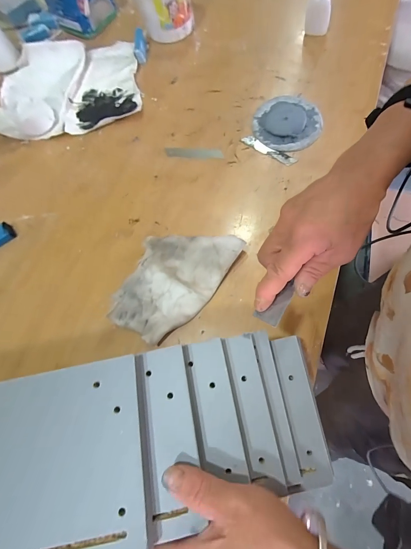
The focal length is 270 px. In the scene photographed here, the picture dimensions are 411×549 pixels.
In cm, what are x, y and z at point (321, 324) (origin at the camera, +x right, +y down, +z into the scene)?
(15.6, 6.7, 34.2)

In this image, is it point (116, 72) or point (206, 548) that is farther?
point (116, 72)

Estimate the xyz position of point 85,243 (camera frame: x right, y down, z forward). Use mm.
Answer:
(-175, -47, 446)

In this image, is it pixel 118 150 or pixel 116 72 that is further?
pixel 116 72

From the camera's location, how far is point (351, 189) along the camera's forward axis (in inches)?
7.86

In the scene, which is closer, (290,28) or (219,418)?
(219,418)

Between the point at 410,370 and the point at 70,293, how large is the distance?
0.421 m

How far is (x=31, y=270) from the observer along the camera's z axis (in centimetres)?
44.4

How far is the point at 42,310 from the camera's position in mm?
421

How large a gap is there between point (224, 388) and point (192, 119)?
17.76 inches

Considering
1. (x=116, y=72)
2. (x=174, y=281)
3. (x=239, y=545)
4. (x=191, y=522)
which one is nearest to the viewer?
(x=239, y=545)

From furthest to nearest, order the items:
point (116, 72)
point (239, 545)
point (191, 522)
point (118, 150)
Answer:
point (116, 72)
point (118, 150)
point (191, 522)
point (239, 545)

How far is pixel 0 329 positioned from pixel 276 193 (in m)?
0.438

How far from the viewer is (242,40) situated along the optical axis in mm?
518

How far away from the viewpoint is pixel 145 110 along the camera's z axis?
1.691 ft

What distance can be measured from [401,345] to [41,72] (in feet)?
2.467

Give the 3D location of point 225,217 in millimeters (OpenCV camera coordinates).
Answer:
(35, -86, 417)

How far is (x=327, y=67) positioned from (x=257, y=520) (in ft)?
2.107

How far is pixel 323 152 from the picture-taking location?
419 millimetres

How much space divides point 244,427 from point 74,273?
1.083 feet

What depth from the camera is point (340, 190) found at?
0.200 metres

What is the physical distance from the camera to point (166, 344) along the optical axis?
0.374m

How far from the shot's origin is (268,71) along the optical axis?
0.490 m
